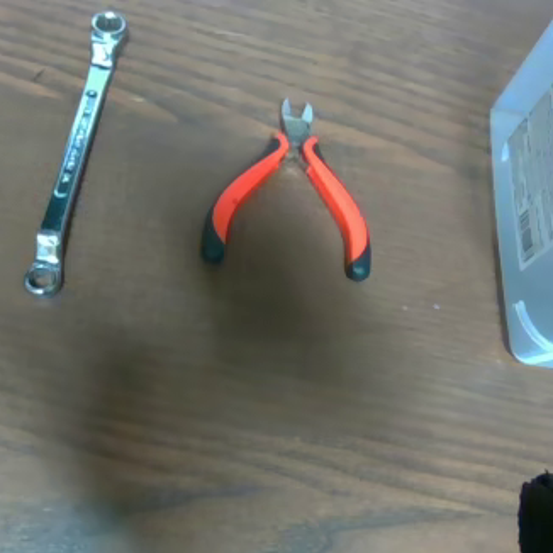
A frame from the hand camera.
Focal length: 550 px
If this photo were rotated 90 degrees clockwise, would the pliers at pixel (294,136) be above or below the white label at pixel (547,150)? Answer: Above
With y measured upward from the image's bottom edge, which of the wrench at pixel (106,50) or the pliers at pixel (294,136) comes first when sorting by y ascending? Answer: The pliers
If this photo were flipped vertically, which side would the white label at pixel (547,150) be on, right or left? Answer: Right
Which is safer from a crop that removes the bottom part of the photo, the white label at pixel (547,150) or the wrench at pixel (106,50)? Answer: The wrench
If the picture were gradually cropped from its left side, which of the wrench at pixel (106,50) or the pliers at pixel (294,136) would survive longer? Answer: The pliers
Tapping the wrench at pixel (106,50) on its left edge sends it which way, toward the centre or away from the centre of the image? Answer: Toward the centre
